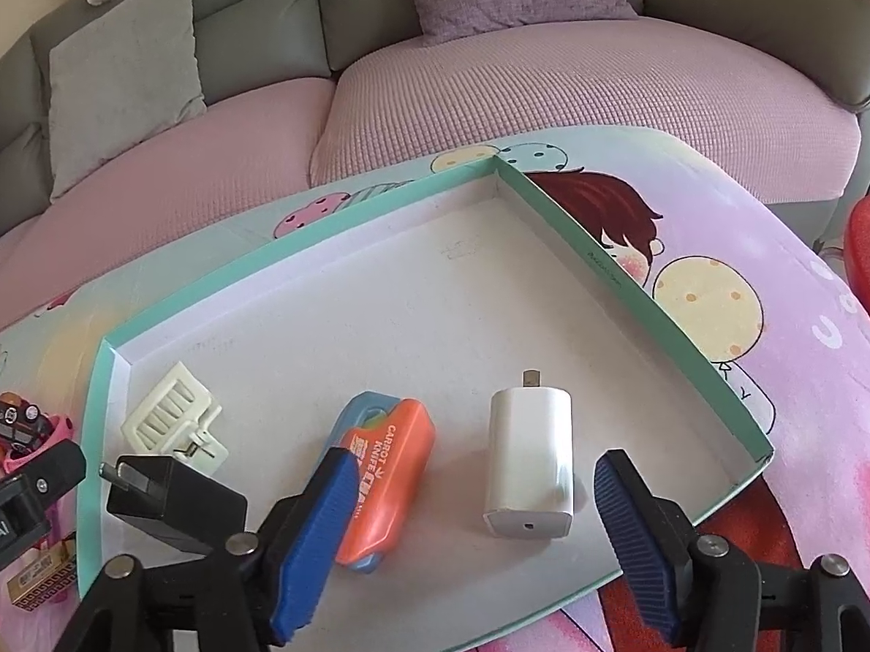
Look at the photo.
Input: Which side edge of the image, left or right, would the black plug adapter reach first if pushed sideways along the shortest route out?
Output: left
Input: To widen the gap between the white charger and the black plug adapter by moving only the white charger, should it be shoved right or left in the image?
Output: right
